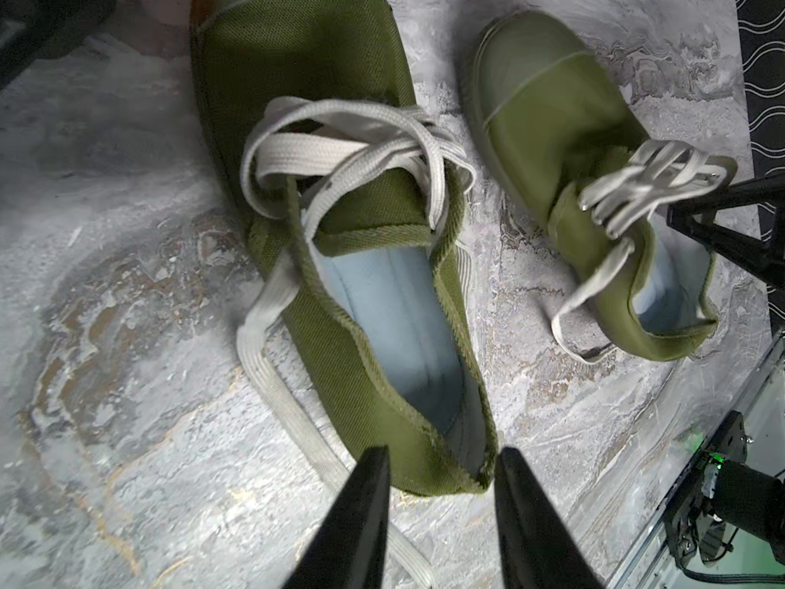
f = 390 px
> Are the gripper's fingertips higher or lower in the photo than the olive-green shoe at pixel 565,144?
In the photo, the gripper's fingertips appear lower than the olive-green shoe at pixel 565,144.
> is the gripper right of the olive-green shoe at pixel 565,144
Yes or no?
No
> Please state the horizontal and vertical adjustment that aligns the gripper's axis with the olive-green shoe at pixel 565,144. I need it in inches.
Go 2.9 in right and 1.3 in up.
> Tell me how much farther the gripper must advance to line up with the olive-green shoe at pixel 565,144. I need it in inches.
Something like 7.0 in.
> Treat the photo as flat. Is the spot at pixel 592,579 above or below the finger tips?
In the photo, the spot at pixel 592,579 is below the finger tips.
